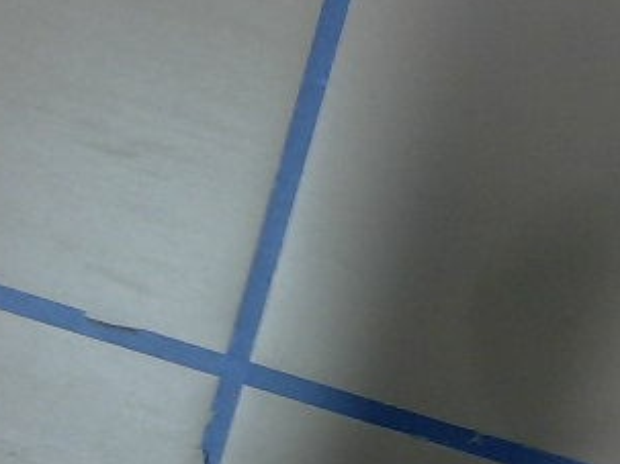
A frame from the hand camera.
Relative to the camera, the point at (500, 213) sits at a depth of 36.7 centimeters.
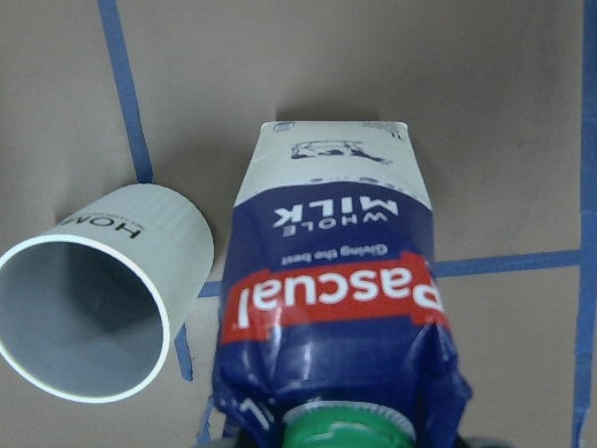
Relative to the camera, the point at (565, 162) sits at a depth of 28.2 centimeters.
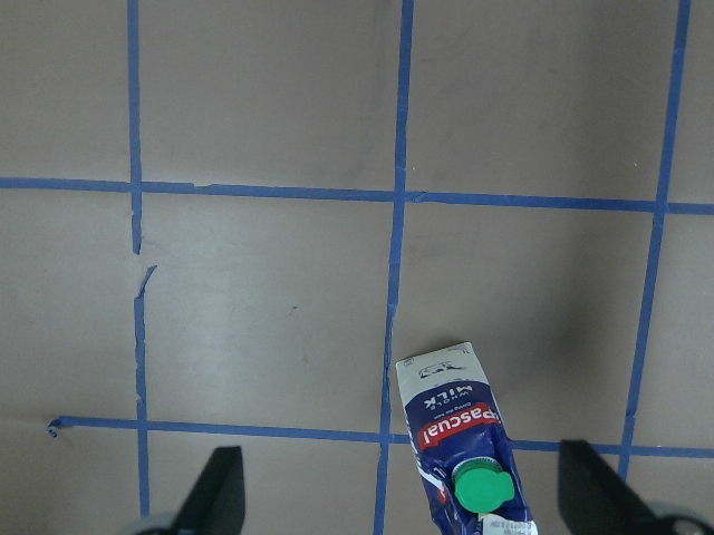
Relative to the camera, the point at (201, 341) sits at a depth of 50.3 centimeters.
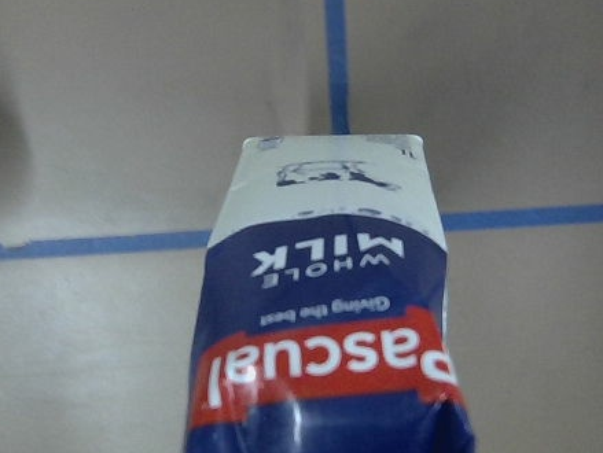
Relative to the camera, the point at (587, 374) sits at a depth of 36.6 centimeters.
